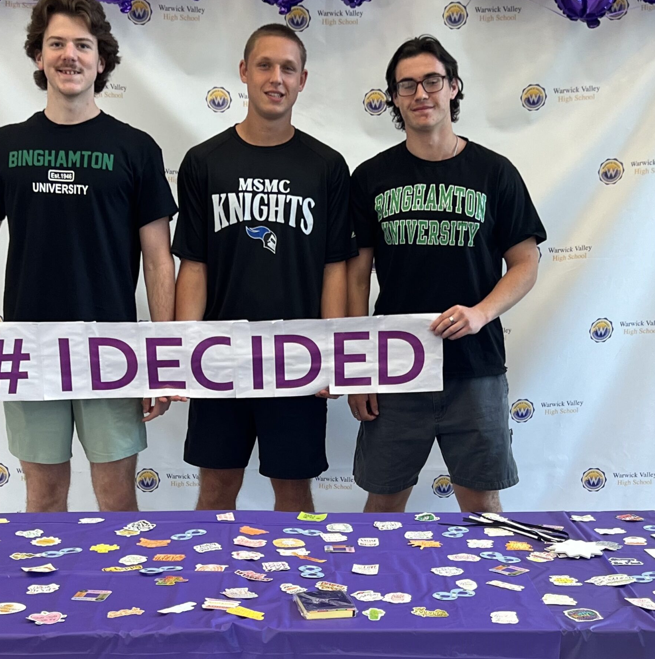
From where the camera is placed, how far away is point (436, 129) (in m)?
2.46

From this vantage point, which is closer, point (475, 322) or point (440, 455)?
point (475, 322)

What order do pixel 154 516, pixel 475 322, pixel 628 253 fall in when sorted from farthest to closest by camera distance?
pixel 628 253 > pixel 475 322 > pixel 154 516

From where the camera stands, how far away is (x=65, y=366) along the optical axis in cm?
238

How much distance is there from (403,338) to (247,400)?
1.77ft

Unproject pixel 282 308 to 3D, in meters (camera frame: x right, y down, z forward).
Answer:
(-0.14, -0.07, 2.45)

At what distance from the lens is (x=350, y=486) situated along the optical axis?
332 cm

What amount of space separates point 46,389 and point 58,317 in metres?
0.22

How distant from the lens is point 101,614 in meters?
1.27

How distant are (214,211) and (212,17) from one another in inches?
41.3

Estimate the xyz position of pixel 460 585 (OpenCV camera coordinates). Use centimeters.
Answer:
(23, 45, 141)

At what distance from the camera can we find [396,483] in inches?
101

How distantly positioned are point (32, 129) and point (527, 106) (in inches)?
72.5

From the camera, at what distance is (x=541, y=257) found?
321cm

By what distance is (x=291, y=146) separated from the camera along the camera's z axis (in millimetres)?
2503

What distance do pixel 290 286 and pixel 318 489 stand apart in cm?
119

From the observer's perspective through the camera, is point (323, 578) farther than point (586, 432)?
No

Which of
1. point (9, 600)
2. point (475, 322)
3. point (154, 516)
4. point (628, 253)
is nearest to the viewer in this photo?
point (9, 600)

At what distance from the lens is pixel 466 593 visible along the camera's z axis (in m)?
1.37

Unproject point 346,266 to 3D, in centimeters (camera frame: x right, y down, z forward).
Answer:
(6, -20, 259)

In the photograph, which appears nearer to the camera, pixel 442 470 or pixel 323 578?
pixel 323 578

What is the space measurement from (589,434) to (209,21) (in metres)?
2.22

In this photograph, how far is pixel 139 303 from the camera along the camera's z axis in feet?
10.5
